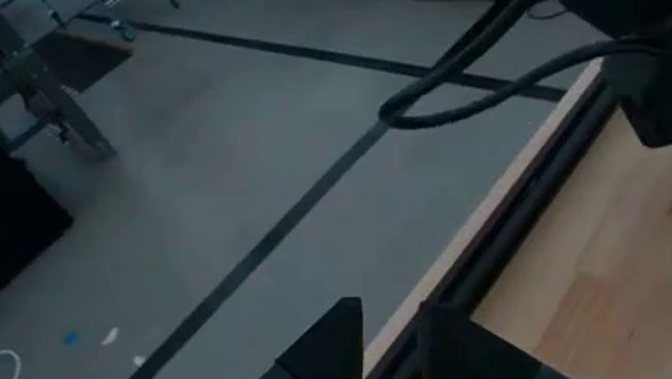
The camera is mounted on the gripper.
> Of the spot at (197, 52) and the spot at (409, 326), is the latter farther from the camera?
no
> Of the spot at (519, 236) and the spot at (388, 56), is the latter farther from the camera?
yes
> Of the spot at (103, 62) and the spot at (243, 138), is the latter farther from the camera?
no
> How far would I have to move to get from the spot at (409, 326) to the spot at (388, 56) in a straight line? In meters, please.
The direct distance between the spot at (409, 326) and the spot at (388, 56) works out to 2.07 m.
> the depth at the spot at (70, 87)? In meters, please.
The camera is separated from the spot at (70, 87) by 3.19 m.
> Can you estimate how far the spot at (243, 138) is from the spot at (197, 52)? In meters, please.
The direct distance between the spot at (197, 52) and the spot at (243, 138) works out to 1.01 m.
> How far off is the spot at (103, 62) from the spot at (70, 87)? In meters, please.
Between the spot at (70, 87) and the spot at (103, 62), the distance is 0.27 m.
